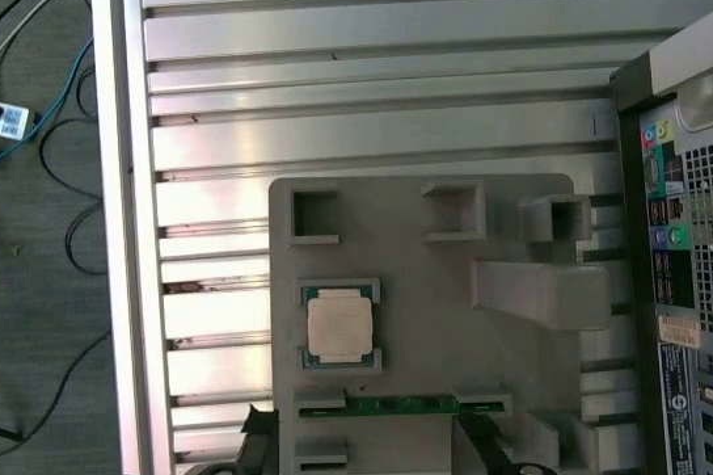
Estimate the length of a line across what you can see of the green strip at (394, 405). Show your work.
Actual span ≈ 13.3 cm
Opposite edges: (303, 409), (502, 402)
Apparent span = √((502 - 303)² + (409 - 402)²) = 199 px
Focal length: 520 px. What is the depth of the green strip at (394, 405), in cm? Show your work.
Depth = focal length · actual span / apparent span = 520 · 13.3 / 199 = 34.8 cm
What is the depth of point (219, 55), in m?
0.373
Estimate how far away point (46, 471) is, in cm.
117.2
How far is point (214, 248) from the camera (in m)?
0.370
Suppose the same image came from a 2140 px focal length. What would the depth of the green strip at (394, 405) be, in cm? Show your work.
Depth = focal length · actual span / apparent span = 2140 · 13.3 / 199 = 143.0 cm
